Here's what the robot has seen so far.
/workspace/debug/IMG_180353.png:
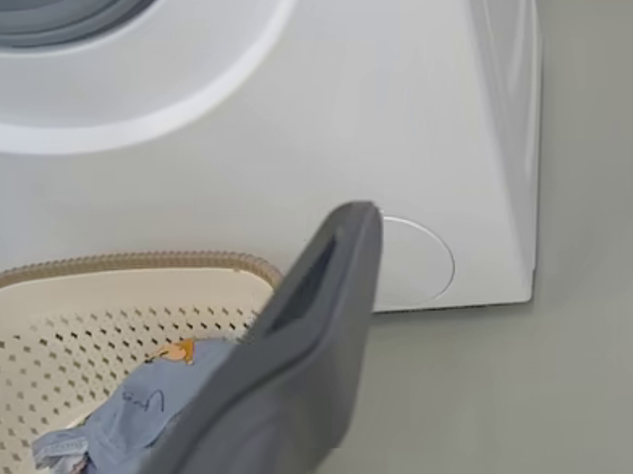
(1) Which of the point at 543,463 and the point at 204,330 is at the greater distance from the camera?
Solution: the point at 204,330
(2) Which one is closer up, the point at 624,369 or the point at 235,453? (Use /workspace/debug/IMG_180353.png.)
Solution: the point at 235,453
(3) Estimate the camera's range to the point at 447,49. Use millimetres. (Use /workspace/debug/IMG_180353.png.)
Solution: 455 mm
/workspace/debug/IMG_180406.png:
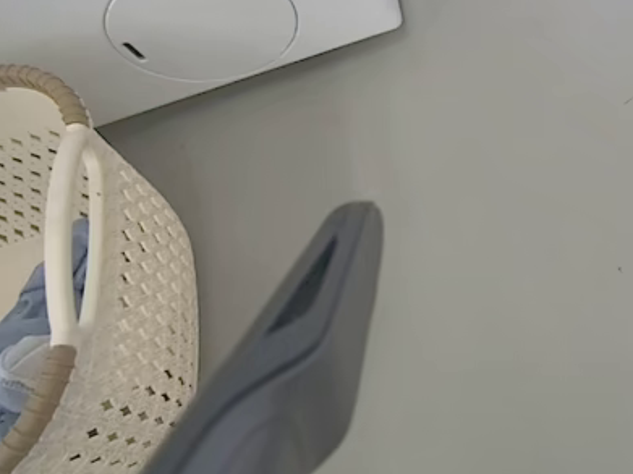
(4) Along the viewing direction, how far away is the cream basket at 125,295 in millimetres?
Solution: 404 mm
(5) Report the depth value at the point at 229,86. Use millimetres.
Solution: 541 mm
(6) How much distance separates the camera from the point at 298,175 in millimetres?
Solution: 495 mm
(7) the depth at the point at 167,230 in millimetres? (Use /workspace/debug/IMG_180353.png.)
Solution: 625 mm
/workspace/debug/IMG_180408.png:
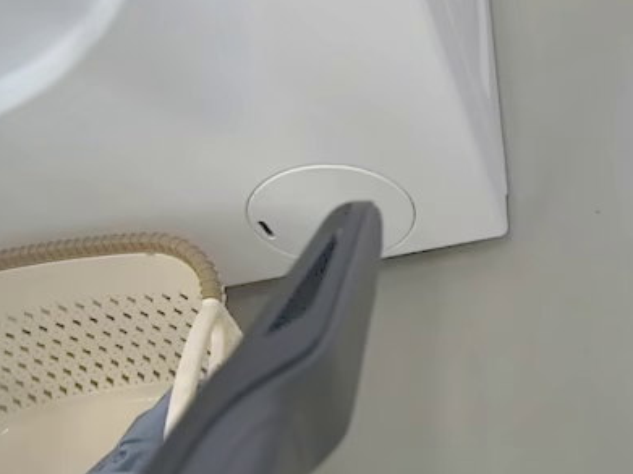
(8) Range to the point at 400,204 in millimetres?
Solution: 494 mm
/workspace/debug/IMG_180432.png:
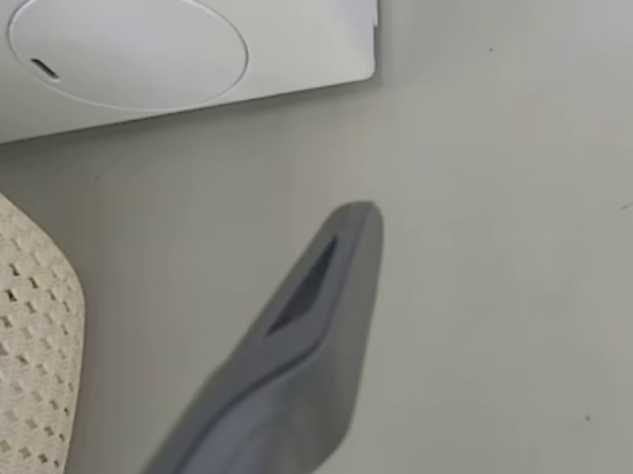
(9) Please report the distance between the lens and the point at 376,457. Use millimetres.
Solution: 368 mm
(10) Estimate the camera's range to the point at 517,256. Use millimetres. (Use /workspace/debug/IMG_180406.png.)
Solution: 421 mm
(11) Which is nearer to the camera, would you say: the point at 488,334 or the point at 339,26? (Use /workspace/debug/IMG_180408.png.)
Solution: the point at 339,26
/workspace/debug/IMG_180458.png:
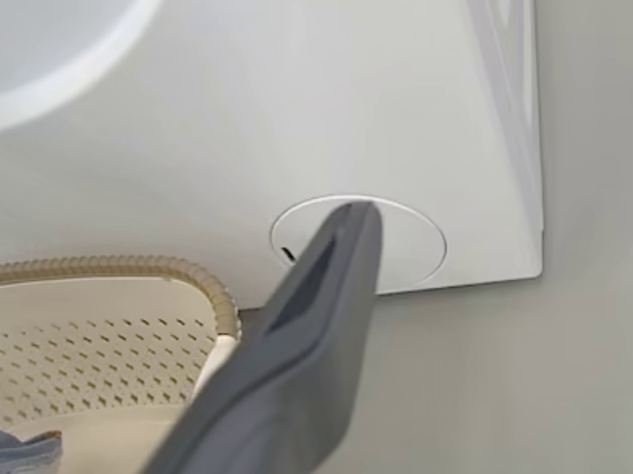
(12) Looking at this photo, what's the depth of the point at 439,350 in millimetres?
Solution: 510 mm
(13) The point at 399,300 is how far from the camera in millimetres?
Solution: 543 mm
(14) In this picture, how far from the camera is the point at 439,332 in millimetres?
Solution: 517 mm
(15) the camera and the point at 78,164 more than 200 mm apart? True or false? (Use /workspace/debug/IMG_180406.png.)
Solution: true
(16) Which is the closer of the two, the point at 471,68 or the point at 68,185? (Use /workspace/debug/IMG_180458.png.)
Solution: the point at 471,68
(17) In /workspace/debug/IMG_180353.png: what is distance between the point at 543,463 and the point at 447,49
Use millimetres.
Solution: 277 mm
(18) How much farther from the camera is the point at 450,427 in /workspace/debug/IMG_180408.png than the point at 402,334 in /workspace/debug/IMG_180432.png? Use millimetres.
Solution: 99 mm
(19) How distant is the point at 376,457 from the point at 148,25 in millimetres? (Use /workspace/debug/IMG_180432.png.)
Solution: 218 mm
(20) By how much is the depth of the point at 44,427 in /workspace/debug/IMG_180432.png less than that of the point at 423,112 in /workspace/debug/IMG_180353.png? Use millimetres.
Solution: 90 mm
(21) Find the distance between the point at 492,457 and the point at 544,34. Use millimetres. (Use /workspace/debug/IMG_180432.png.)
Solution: 224 mm
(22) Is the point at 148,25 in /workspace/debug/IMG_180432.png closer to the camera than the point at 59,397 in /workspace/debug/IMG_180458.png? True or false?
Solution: true
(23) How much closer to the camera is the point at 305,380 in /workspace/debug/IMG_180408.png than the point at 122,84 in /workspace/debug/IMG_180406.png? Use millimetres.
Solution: 432 mm
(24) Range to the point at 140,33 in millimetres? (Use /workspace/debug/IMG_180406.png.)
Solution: 465 mm
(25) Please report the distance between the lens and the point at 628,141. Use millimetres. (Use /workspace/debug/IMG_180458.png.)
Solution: 545 mm
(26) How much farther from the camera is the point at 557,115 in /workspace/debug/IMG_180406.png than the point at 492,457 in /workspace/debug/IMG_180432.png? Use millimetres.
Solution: 86 mm
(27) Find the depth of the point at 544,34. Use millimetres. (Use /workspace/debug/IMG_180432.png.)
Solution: 427 mm
